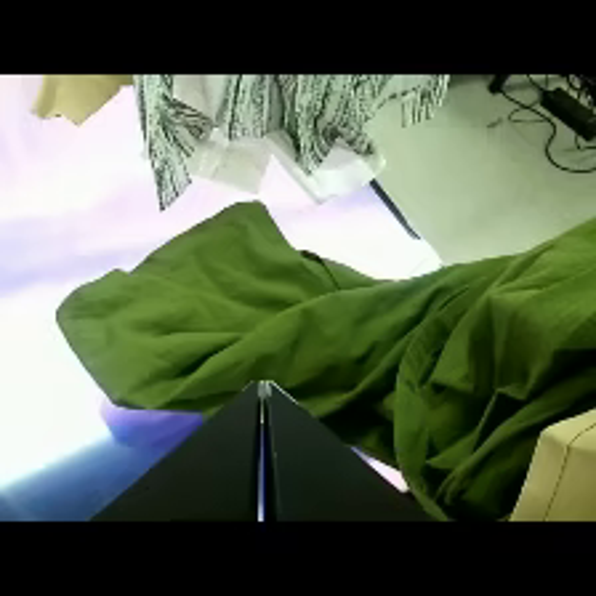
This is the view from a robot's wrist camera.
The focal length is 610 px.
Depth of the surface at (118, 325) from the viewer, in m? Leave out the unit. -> 0.564
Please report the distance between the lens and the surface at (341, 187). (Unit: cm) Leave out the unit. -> 73.0
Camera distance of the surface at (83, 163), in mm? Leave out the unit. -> 677
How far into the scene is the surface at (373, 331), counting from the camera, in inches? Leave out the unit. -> 22.1
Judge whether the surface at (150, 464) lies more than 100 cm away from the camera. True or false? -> False
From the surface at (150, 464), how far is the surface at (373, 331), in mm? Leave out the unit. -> 232
